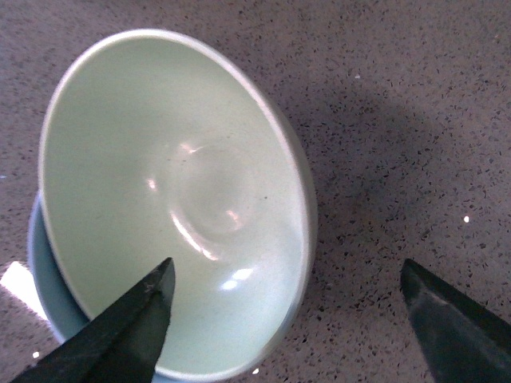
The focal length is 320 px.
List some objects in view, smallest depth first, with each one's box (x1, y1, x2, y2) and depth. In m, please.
1. blue bowl: [28, 195, 176, 383]; 0.142 m
2. pale green bowl: [39, 30, 317, 381]; 0.177 m

